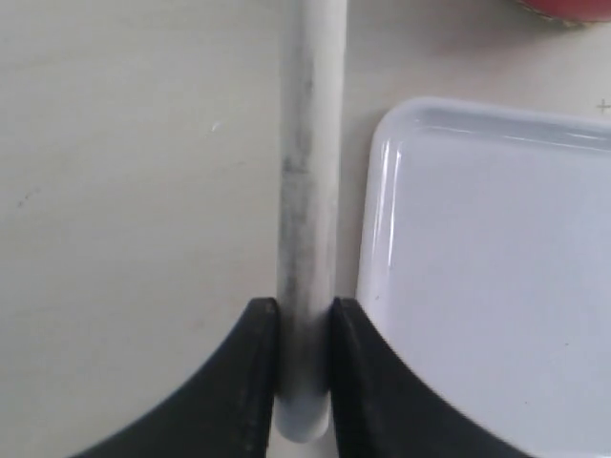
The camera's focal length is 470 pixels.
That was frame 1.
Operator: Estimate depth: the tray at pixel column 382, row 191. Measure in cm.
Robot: about 25 cm
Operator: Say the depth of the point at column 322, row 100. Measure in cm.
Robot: about 10 cm
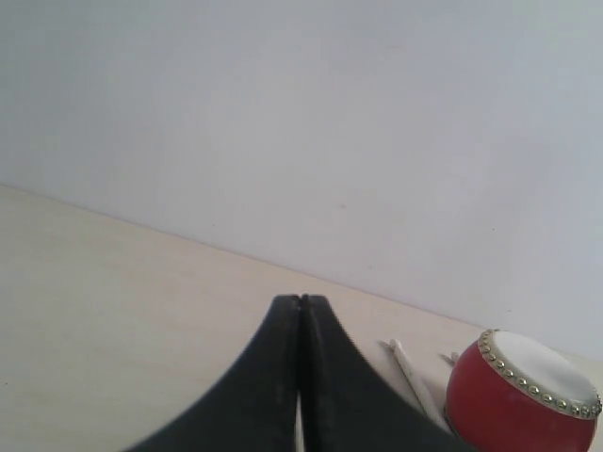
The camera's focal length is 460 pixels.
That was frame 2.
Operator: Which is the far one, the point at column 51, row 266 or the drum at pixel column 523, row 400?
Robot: the point at column 51, row 266
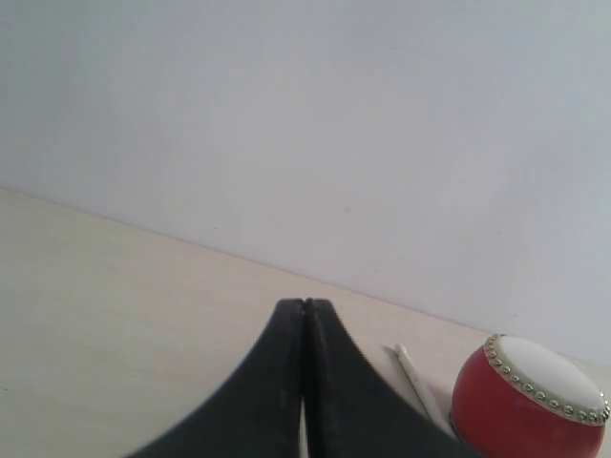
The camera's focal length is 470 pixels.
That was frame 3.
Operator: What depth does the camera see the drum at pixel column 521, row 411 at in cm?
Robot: about 40 cm
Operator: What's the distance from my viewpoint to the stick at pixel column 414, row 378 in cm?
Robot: about 56 cm
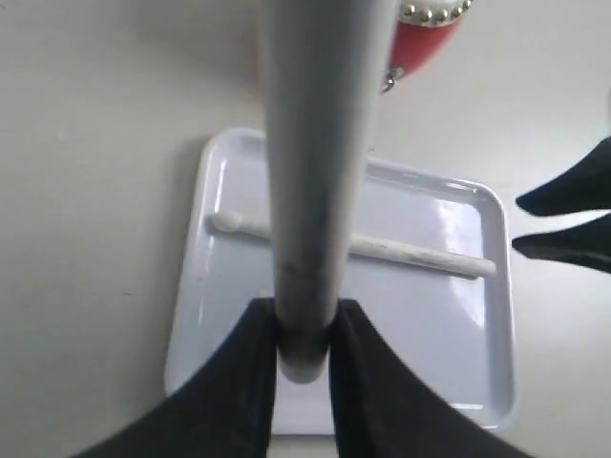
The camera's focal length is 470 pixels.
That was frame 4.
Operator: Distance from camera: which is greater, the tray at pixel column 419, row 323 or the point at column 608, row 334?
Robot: the point at column 608, row 334
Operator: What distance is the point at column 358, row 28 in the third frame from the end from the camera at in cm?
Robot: about 61 cm
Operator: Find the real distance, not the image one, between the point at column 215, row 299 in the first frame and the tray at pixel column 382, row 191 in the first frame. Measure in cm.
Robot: about 10 cm
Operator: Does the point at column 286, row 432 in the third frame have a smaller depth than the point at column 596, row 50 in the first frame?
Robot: yes
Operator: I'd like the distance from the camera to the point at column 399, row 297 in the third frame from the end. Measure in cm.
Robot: about 75 cm
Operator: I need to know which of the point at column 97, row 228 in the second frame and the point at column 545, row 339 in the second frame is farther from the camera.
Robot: the point at column 545, row 339 in the second frame
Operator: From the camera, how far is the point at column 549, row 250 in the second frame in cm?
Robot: about 73 cm
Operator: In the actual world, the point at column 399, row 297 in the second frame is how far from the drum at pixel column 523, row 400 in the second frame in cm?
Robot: about 35 cm
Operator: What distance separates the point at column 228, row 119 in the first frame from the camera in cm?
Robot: about 25 cm
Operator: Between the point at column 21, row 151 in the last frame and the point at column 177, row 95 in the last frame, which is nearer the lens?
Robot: the point at column 21, row 151 in the last frame
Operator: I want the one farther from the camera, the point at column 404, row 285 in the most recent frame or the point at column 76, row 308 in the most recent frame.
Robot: the point at column 404, row 285 in the most recent frame
